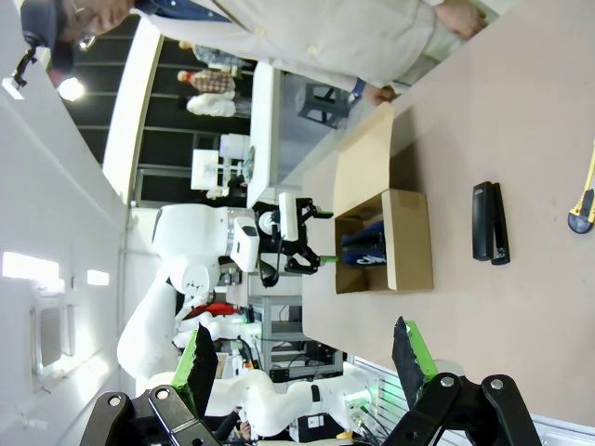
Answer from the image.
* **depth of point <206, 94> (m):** 5.5
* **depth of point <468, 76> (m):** 0.5
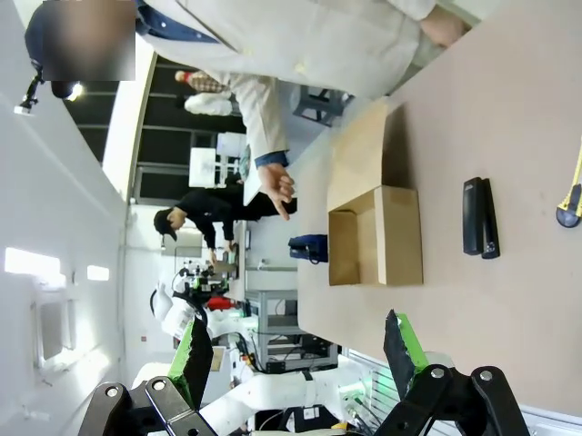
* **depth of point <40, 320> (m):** 2.2
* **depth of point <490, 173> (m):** 0.4
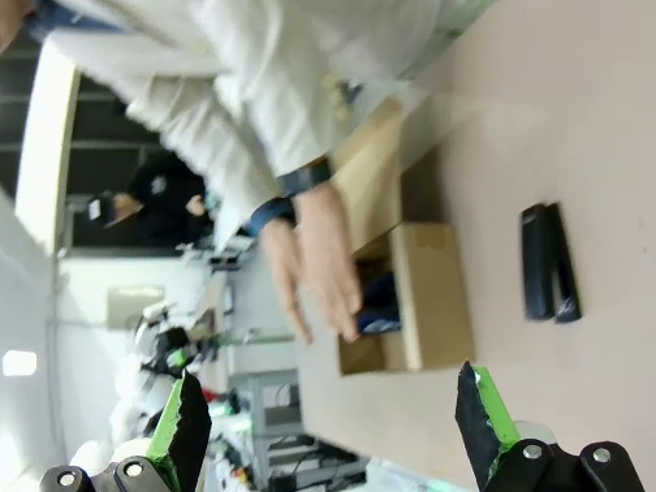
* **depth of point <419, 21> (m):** 0.6
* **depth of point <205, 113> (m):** 0.7
